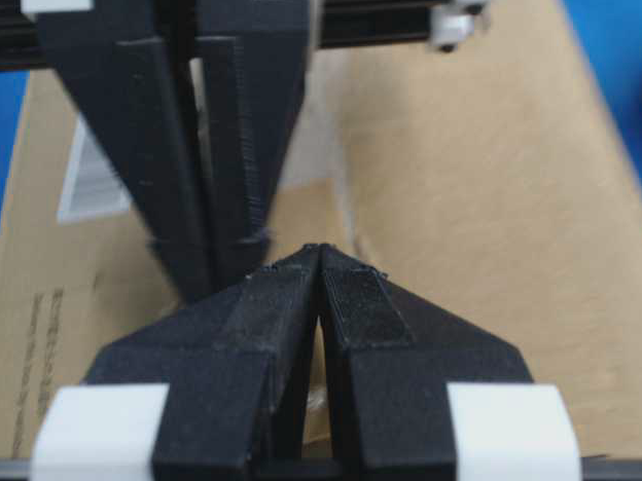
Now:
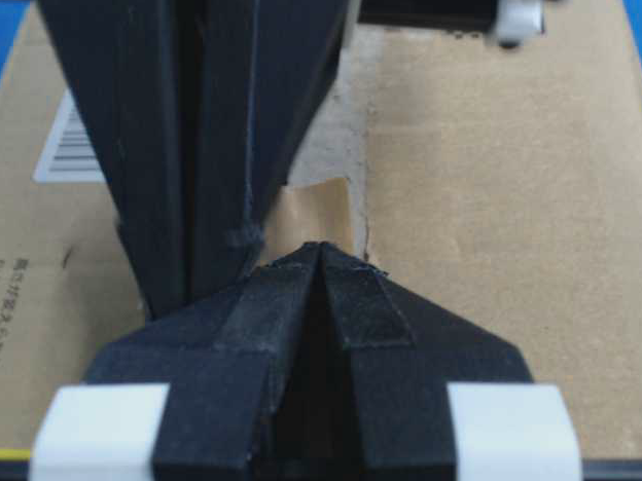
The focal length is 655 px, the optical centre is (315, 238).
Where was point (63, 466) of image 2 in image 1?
on the gripper
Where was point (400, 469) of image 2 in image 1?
on the gripper
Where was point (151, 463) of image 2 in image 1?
on the gripper
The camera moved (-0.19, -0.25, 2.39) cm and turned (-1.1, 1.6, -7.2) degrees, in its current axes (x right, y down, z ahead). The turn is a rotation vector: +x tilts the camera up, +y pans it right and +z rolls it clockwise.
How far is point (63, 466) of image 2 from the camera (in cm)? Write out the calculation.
Same point in image 1: it moves with the camera, so can't triangulate
Estimated depth ≈ 6.1 cm
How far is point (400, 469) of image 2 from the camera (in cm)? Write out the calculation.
Same point in image 1: it moves with the camera, so can't triangulate
Estimated depth ≈ 6.0 cm
